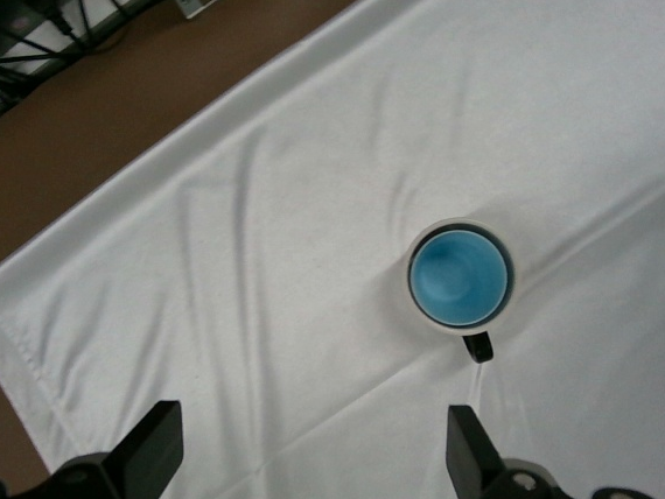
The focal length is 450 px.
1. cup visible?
Yes
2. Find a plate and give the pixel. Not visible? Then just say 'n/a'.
n/a
